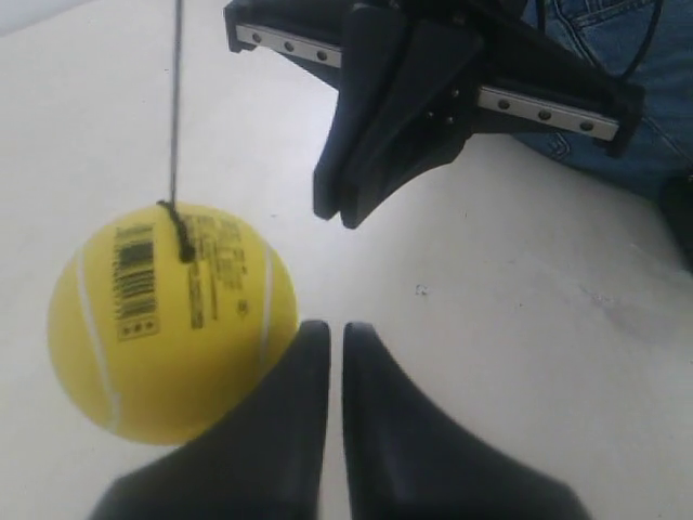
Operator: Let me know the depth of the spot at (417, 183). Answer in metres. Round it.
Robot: 0.47 m
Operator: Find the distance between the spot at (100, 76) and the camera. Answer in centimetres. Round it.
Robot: 54 cm
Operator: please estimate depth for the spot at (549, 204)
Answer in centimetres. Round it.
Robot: 47 cm
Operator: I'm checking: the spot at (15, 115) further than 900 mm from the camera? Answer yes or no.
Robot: no
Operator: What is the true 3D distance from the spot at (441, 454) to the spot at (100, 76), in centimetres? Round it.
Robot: 57 cm
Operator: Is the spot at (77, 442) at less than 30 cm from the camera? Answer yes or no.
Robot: yes
